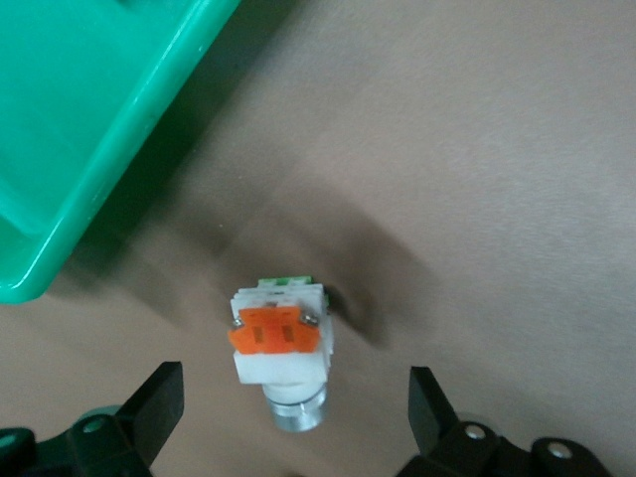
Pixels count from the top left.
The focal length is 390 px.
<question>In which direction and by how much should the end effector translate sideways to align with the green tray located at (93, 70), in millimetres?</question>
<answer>left 79</answer>
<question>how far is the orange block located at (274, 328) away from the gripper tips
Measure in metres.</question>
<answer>0.035</answer>
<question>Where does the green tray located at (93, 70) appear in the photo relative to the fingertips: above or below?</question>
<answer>above</answer>
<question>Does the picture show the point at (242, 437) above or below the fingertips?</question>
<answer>below</answer>
